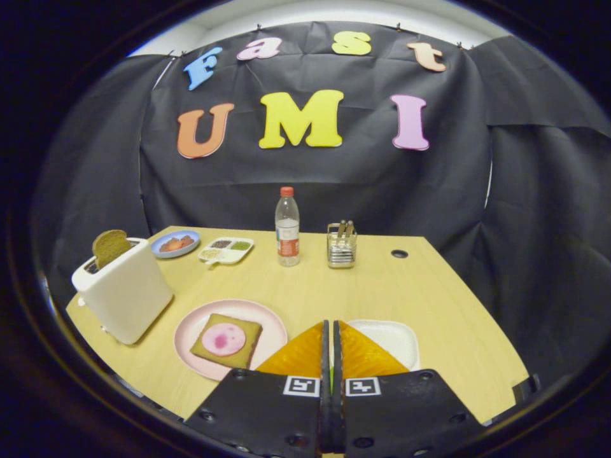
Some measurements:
Q1. Between the point at (389, 362) and the point at (299, 102), which is further from where the shot was taken?
A) the point at (389, 362) B) the point at (299, 102)
A1. B)

Q2. Find the distance between the point at (399, 289) and the camera.
A) 9.1 inches B) 16.2 inches
A2. B)

Q3. Tell me if the point at (309, 184) is beyond 52 inches from the camera.
A) Yes B) No
A3. B)

Q4. Which of these is closer to the viewer: the point at (325, 360) or the point at (451, 334)?
A) the point at (451, 334) B) the point at (325, 360)
A4. B)

